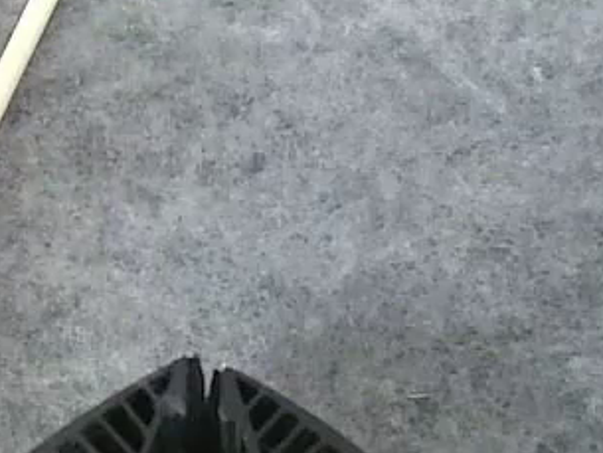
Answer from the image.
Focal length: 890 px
lens-to-surface at (534, 171) distance	183 millimeters.
the surface at (147, 238) distance from lens	184 millimeters.
viewer distance to the surface at (327, 359)	171 millimeters.
point-to-point distance the surface at (534, 171)–the surface at (188, 331)	77 millimeters.
